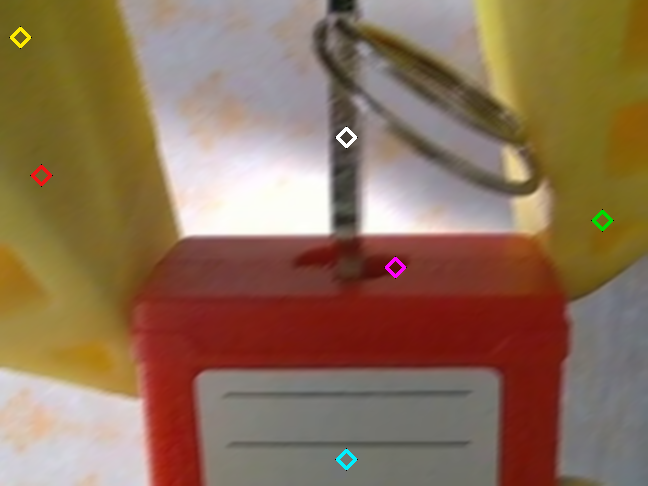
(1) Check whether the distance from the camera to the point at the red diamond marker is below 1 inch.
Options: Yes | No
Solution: No
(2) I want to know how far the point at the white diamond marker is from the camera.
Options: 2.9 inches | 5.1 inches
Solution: 2.9 inches
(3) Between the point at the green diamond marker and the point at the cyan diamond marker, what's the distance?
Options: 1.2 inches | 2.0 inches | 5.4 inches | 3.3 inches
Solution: 1.2 inches
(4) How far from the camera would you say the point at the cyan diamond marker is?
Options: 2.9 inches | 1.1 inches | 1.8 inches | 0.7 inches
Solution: 2.9 inches
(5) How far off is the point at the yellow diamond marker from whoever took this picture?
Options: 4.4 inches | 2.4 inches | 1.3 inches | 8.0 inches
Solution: 2.4 inches
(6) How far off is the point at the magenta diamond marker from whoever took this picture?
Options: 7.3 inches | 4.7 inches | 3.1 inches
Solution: 3.1 inches
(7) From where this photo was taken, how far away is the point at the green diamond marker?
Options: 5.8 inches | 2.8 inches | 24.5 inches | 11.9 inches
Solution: 2.8 inches
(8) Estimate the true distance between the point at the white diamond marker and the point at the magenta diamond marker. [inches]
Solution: 0.5 inches.
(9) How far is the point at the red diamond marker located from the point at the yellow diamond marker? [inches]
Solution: 0.4 inches.
